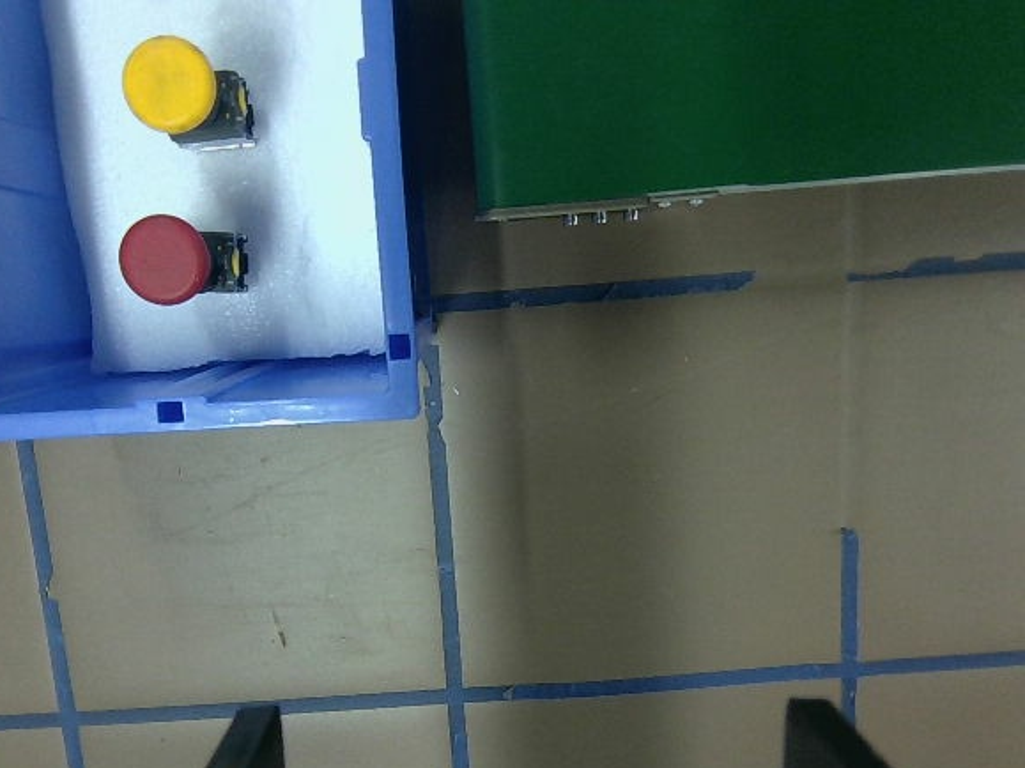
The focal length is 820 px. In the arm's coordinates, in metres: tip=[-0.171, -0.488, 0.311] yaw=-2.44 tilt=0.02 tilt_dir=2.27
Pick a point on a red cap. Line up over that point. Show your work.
Red cap: at (165, 257)
Where the gripper would land: (488, 453)
Error right in the picture: about -0.139 m
Error up in the picture: about 0.107 m
Picture right, in the arm's axes = (cos(yaw), sin(yaw)) = (cos(-2.44), sin(-2.44)) = (-0.764, -0.645)
Picture up, in the arm's axes = (-sin(yaw), cos(yaw)) = (0.645, -0.764)
Move = error right * picture right + error up * picture up = -0.139 * (-0.764, -0.645) + 0.107 * (0.645, -0.764) = (0.175, 0.008) m
New position = tip + move = (-0.171, -0.488) + (0.175, 0.008) = (0.004, -0.480) m
Length of the move = sqrt(0.175^2 + 0.008^2) = 0.175 m
Lined up to begin with (within 0.02 m)? 0.175 >= 0.02, so no
